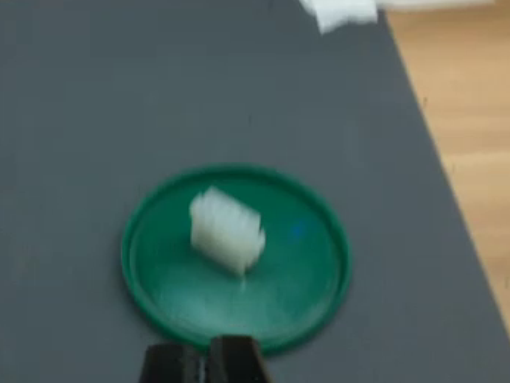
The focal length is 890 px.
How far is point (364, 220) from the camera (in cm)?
36.0
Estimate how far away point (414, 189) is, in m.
0.369
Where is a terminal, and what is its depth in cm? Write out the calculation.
Pixel: (227, 229)
Edge pixels: (189, 209), (261, 252)
Apparent size = sqrt((261 - 189)^2 + (252 - 209)^2) = 84 px
True size: about 3.2 cm
Distance from the camera = focal length * true size / apparent size = 890 * 3.2 / 84 = 33.9 cm
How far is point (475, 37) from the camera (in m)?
0.433
